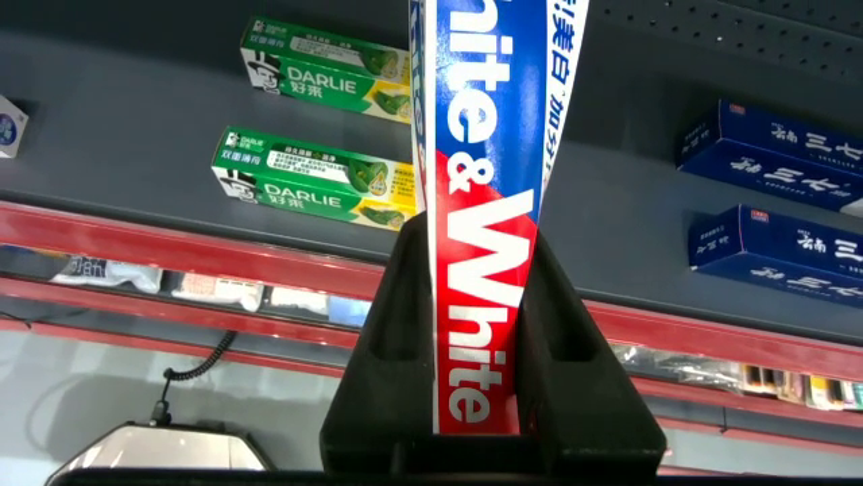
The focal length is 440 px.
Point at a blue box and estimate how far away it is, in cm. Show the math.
Pixel: (759, 150)
Endpoints: (766, 191), (786, 118)
Apparent size = √((786 − 766)² + (191 − 118)²) = 76 px
Real size ≈ 6.3 cm
Depth = focal length × real size ÷ apparent size = 440 × 6.3 ÷ 76 = 36.5 cm
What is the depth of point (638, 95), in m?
0.414
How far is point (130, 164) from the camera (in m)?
0.328
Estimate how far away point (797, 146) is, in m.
0.349
